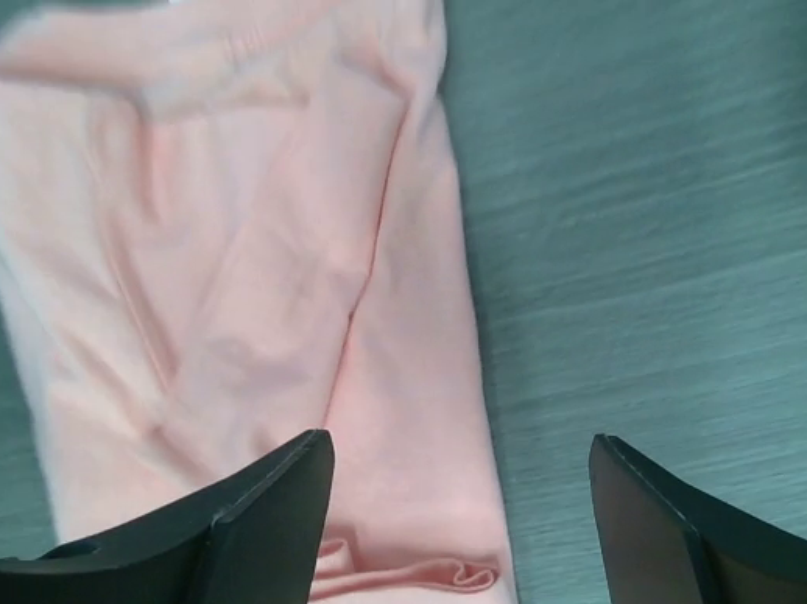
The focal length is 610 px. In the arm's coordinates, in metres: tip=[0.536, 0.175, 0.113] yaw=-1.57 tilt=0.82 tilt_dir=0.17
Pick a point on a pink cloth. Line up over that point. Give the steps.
Pink cloth: at (214, 182)
Where the gripper would land: (504, 402)
Offset right in the image ≈ -0.121 m
Offset up in the image ≈ 0.089 m
Image right, in the arm's axes = (cos(yaw), sin(yaw)) = (cos(-1.57), sin(-1.57)) = (0.001, -1.000)
Image up, in the arm's axes = (-sin(yaw), cos(yaw)) = (1.000, 0.001)
Move = offset right × image right + offset up × image up = -0.121 × (0.001, -1.000) + 0.089 × (1.000, 0.001) = (0.089, 0.121) m
Target = tip + move = (0.536, 0.175) + (0.089, 0.121) = (0.625, 0.296) m
Length of the move = √(0.089² + 0.121²) = 0.150 m
Already lined up (within 0.02 m)? 0.150 ≥ 0.02, so no
